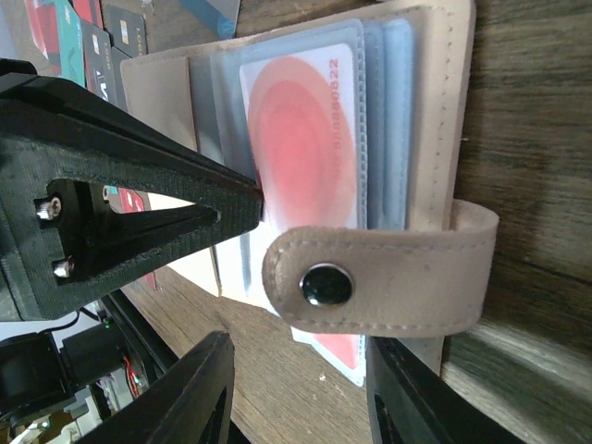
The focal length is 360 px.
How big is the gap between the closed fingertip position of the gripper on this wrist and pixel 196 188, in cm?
5.8

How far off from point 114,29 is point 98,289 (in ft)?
0.537

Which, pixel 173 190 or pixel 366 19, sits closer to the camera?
pixel 366 19

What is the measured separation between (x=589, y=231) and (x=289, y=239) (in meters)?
0.053

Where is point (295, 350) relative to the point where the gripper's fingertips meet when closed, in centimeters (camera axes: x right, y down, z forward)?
(-0.1, 2.0, 5.7)

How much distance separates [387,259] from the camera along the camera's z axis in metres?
0.063

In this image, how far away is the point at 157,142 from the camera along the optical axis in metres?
0.116

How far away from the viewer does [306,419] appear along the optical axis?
16.3 cm

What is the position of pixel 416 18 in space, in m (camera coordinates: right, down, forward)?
(0.024, -0.041, 0.071)

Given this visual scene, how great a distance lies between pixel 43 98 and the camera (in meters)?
0.106

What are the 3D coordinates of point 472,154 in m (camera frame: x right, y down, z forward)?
(0.037, -0.014, 0.074)

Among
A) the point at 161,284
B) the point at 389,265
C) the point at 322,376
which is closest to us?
the point at 389,265

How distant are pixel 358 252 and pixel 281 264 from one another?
0.044 feet

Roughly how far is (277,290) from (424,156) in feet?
0.137

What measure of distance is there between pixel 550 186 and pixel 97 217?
0.446 ft

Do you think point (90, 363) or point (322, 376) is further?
point (90, 363)

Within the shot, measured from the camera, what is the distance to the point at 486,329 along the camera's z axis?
0.272 feet

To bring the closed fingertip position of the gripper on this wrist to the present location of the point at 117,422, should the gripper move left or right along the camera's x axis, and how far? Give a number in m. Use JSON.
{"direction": "left", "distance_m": 0.028}

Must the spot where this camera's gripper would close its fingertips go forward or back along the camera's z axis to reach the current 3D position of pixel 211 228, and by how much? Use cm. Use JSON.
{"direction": "forward", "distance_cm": 2.8}

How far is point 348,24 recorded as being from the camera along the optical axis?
0.076 meters

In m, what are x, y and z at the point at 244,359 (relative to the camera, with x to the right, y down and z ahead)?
(-0.027, 0.075, 0.197)

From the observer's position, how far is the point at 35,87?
0.105 meters

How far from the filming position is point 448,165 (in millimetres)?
73

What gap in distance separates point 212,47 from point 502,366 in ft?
0.416

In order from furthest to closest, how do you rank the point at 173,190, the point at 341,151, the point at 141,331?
1. the point at 141,331
2. the point at 173,190
3. the point at 341,151

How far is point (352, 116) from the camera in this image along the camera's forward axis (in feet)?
0.269

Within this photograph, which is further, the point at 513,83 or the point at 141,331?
the point at 141,331
